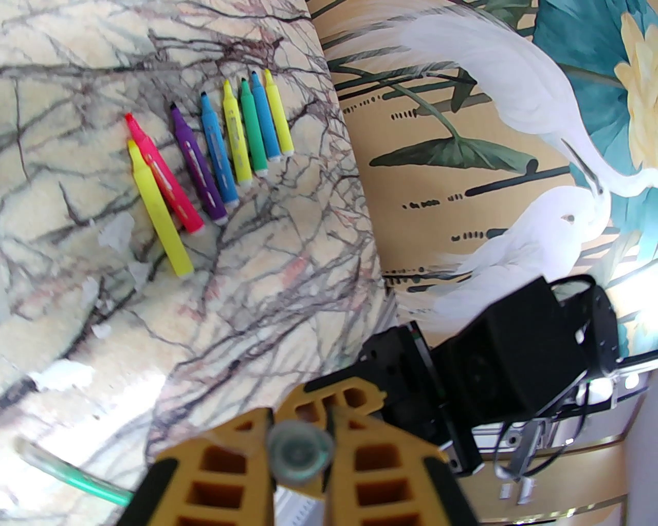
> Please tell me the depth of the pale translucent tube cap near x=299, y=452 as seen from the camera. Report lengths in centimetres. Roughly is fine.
7 centimetres.
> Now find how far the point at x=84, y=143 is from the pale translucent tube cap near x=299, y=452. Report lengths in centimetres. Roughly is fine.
25 centimetres.
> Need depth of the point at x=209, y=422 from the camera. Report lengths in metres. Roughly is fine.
0.28 metres.
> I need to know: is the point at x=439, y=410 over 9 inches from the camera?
No.
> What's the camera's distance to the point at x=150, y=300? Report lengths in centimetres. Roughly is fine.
25 centimetres.
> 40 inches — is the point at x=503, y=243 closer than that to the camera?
Yes.
